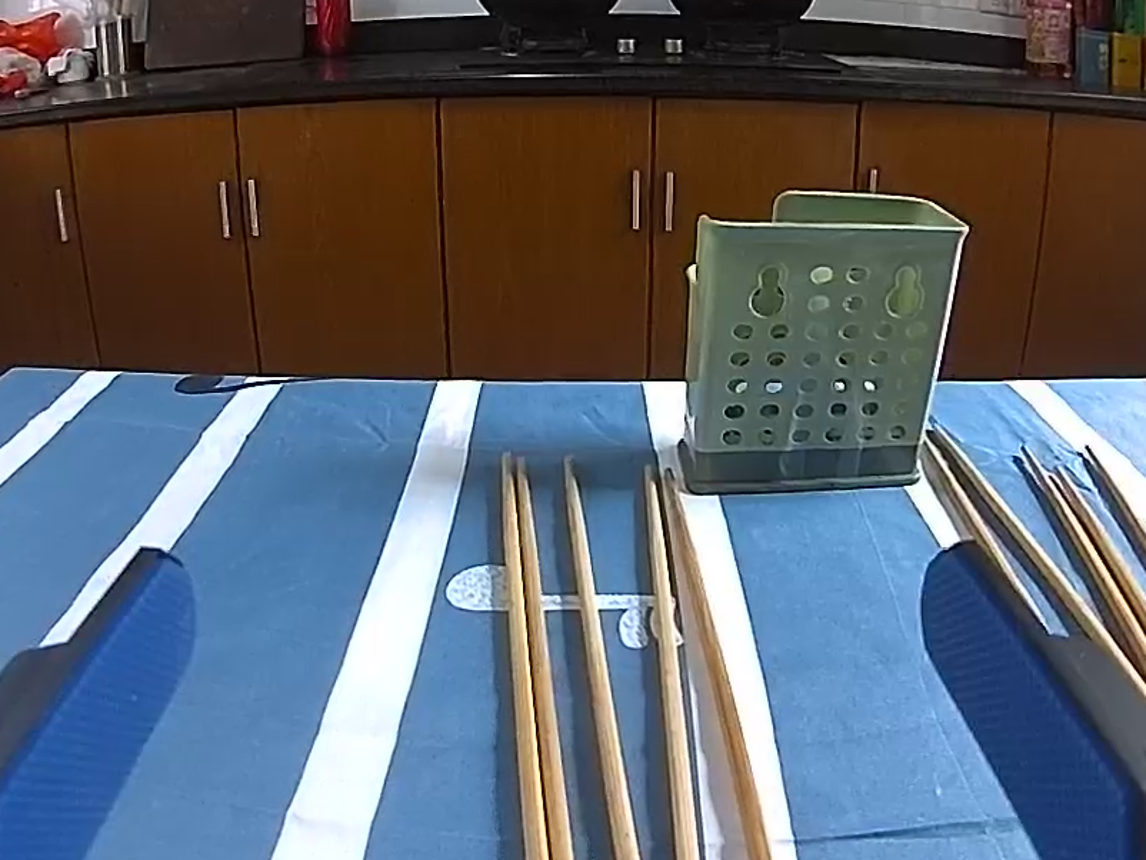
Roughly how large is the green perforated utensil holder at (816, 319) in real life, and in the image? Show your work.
True span ≈ 15.6 cm
Opposite edges: (815, 488), (831, 193)
Span in the image = √((831 − 815)² + (488 − 193)²) = 295 px
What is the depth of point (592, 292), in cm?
161.5
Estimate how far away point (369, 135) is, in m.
1.516
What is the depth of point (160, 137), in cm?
151.2
